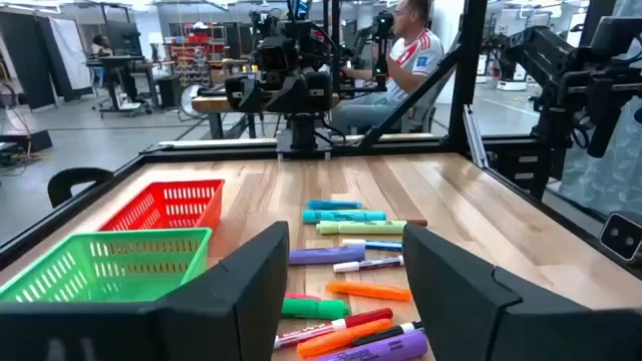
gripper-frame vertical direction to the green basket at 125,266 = down
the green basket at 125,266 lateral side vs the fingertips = left
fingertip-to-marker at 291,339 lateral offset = 38 millimeters left
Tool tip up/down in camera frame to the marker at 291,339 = down
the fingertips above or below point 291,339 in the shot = above
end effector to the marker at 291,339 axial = 121 millimeters
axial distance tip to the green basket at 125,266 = 207 millimeters
